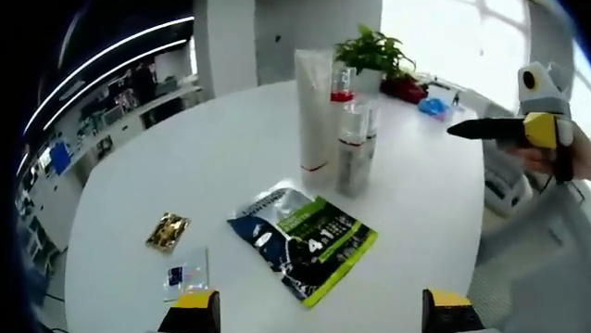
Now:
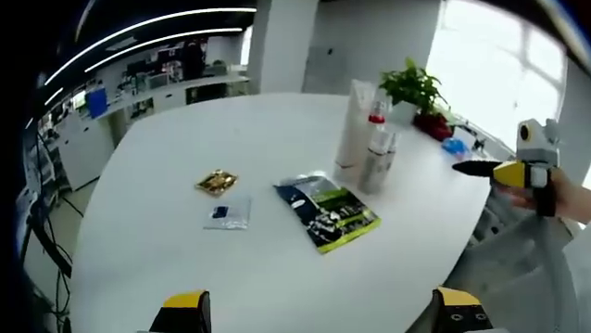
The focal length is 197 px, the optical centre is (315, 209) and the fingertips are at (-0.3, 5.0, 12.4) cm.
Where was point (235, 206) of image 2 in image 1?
[190, 264]
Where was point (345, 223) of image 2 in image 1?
[330, 252]
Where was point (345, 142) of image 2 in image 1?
[307, 136]
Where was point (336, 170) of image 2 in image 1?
[304, 175]
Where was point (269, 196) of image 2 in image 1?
[226, 237]
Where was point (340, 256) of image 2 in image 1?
[332, 304]
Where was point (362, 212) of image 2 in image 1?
[350, 228]
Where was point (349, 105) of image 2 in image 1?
[300, 85]
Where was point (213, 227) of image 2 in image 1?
[172, 299]
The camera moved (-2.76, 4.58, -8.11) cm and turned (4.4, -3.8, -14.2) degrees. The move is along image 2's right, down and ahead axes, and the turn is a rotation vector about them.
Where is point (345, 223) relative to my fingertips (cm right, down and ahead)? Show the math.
Match in image 1: (330, 252)
Lens distortion: small
Without the rotation = (330, 252) rotated by (-4.4, 3.8, 14.2) degrees = (330, 272)
Disparity in y = 272 - 223 = 49 px
Pixels from centre = 272 - 209 = 63 px
Depth = (focal length * move down - pixels from centre * move ahead) / disparity = (197 * 4.58 - 63 * (-8.11)) / 49 = (902.26 - (-510.93)) / 49 = 1413.19 / 49 = 28.8 cm
Right of the camera = (x - centre x) * depth / focal length = (345 - 315) * 28.8 / 197 = 4.4 cm
Down from the camera = (y - centre y) * depth / focal length = (223 - 209) * 28.8 / 197 = 2.0 cm
From the fingertips = (right, down, depth) - fingertips = (4.4, 2.0, 28.8) - (-0.3, 5.0, 12.4) = (4.7, -3.0, 16.4) cm
Between the fingers? no
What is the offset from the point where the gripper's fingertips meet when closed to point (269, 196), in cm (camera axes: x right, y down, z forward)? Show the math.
Match in image 1: (226, 237)
Lens distortion: small
Without the rotation = (226, 237) rotated by (-4.4, 3.8, 14.2) degrees = (235, 231)
Disparity in y = 231 - 196 = 35 px
Pixels from centre = 231 - 209 = 22 px
Depth = (focal length * move down - pixels from centre * move ahead) / disparity = (197 * 4.58 - 22 * (-8.11)) / 35 = (902.26 - (-178.42)) / 35 = 1080.68 / 35 = 30.9 cm
Right of the camera: about -7.5 cm
Down from the camera: about -2.1 cm
From the fingertips = (right, down, depth) - fingertips = (-7.5, -2.1, 30.9) - (-0.3, 5.0, 12.4) = (-7.2, -7.1, 18.5) cm
Between the fingers? no
